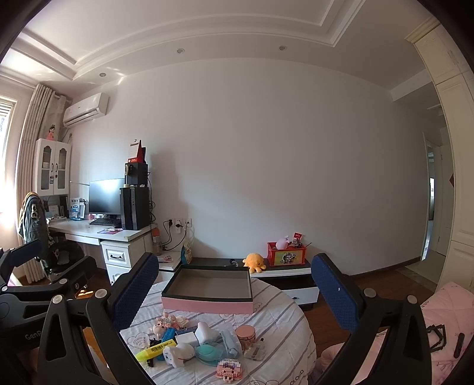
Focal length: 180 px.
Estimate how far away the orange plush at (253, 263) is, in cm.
149.4
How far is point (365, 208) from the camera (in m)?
1.70
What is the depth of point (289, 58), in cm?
153.6
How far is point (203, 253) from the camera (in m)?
1.74
